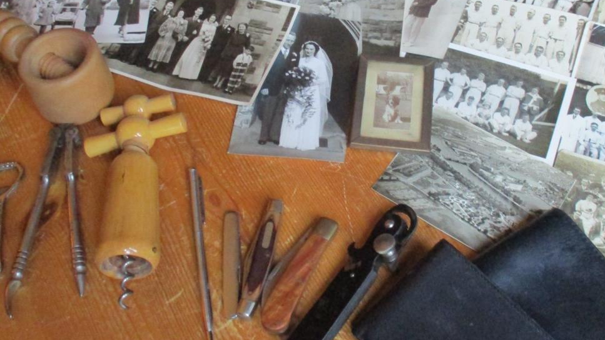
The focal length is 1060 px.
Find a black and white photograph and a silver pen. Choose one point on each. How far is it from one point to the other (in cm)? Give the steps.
Black and white photograph: pixel (473, 184), depth: about 70.7 cm
Silver pen: pixel (201, 253), depth: about 67.4 cm
Gap across the image: about 18.3 cm
Depth gap = 70.7 - 67.4 = 3.3 cm
Total distance = sqrt(gap across the image^2 + depth gap^2) = sqrt(18.3^2 + 3.3^2) = 18.6 cm
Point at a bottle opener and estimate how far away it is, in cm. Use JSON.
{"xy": [338, 304], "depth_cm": 64.7}
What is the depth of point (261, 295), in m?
0.66
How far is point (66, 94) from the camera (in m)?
0.69
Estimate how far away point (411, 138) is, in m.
0.72
